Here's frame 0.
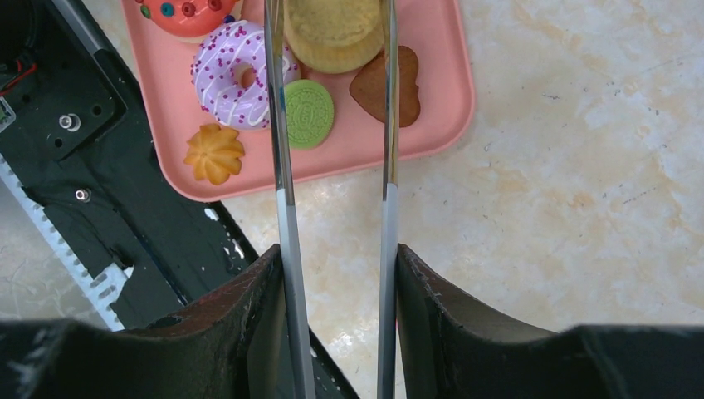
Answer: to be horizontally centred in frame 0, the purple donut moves right.
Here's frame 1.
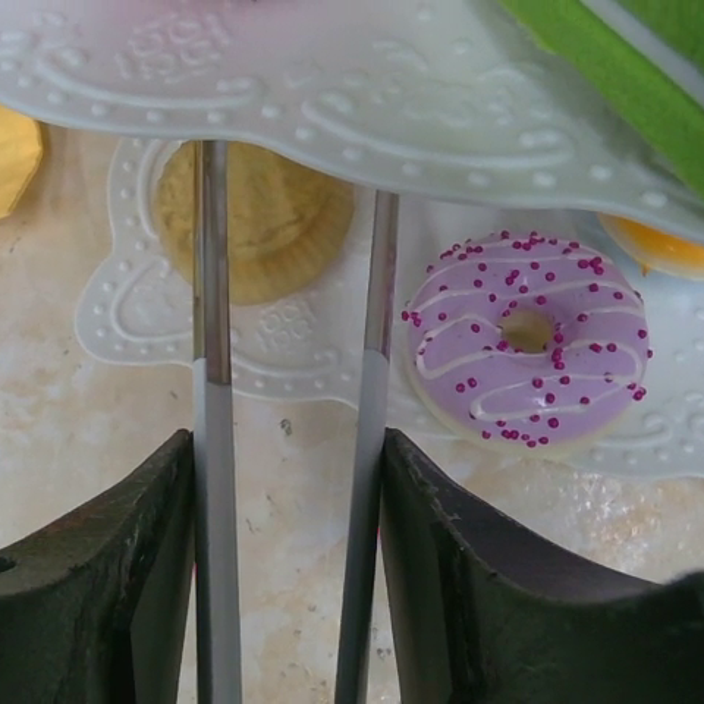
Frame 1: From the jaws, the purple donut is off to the right as seen in the photo.
